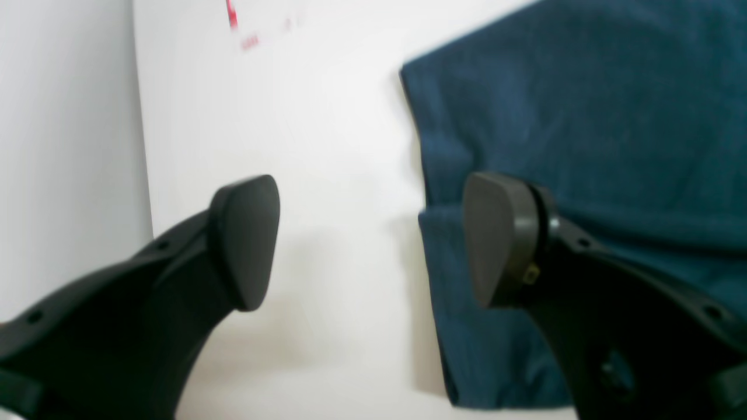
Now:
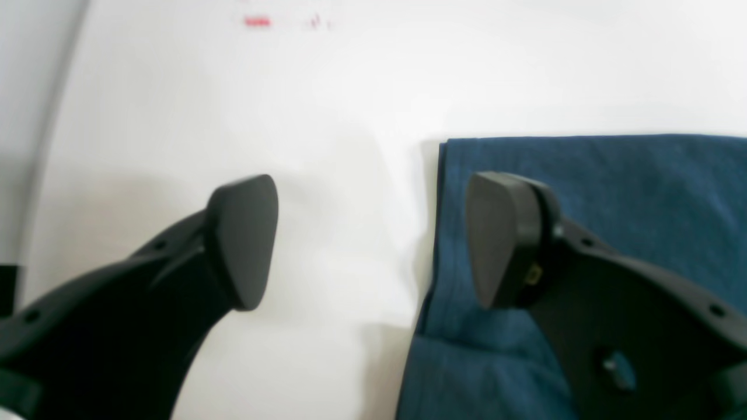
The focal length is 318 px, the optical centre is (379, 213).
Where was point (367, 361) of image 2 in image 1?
[403, 247]
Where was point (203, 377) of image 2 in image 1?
[292, 300]
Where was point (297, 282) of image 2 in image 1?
[335, 208]
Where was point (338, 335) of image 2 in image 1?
[376, 235]
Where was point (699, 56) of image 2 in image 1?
out of view
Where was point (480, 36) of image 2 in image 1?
out of view
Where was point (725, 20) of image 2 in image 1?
out of view
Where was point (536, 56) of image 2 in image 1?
out of view
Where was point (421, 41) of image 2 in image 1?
out of view
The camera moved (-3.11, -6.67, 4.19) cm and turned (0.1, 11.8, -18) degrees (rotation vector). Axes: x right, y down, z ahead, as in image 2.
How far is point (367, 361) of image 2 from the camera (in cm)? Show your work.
Same point in image 1: (403, 247)
Lens distortion: small
Corrected for the turn = (403, 247) rotated by (-0.1, -11.8, 18) degrees = (326, 243)
Disparity in y = 243 − 361 = -118 px
Pixels from centre = 243 − 213 = 30 px
Depth = (focal length × move down − pixels from centre × move ahead) ÷ disparity = (318 × (-6.67) − 30 × 4.19) ÷ (-118) = (-2121.06 − 125.7) ÷ (-118) = -2246.76 ÷ (-118) = 19.0 cm
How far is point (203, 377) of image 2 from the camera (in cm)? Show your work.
Same point in image 1: (292, 300)
Lens distortion: small
Corrected for the turn = (292, 300) rotated by (-0.1, -11.8, 18) degrees = (191, 264)
Disparity in y = 264 − 377 = -113 px
Pixels from centre = 264 − 213 = 51 px
Depth = (focal length × move down − pixels from centre × move ahead) ÷ disparity = (318 × (-6.67) − 51 × 4.19) ÷ (-113) = (-2121.06 − 213.69) ÷ (-113) = -2334.75 ÷ (-113) = 20.7 cm
